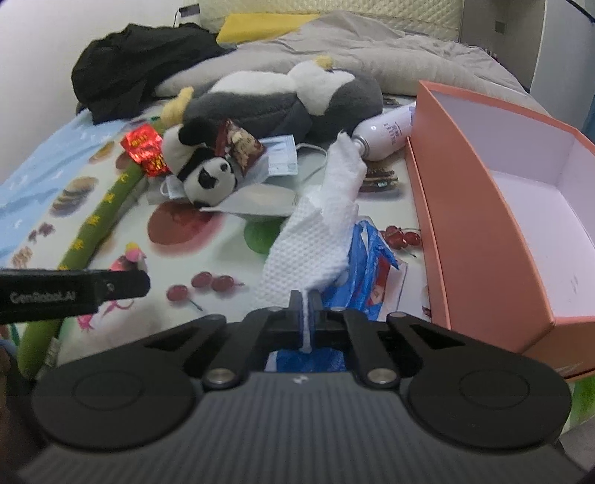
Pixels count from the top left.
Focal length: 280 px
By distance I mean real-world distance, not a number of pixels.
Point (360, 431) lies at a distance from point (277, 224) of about 25 centimeters.
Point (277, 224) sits 28 centimeters from the camera.
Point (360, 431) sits 4 centimeters from the camera.
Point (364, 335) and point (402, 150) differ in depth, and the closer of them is point (364, 335).
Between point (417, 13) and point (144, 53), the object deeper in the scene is point (417, 13).
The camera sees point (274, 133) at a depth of 35 centimeters.
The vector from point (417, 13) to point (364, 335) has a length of 203 centimeters.
